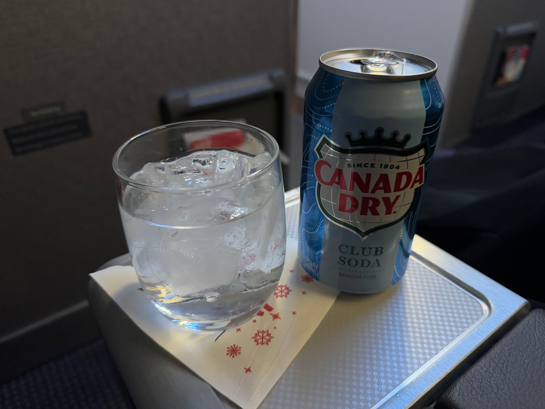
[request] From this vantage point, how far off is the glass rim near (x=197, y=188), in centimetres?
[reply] 22.6 cm
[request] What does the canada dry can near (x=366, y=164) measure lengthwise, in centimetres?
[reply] 11.4 cm
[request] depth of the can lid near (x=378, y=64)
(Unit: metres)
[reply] 0.258 m
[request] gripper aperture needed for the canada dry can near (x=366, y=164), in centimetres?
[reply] 5.9 cm
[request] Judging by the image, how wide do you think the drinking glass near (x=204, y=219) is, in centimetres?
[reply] 7.6 cm
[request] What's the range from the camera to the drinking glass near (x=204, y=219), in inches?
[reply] 9.5 in
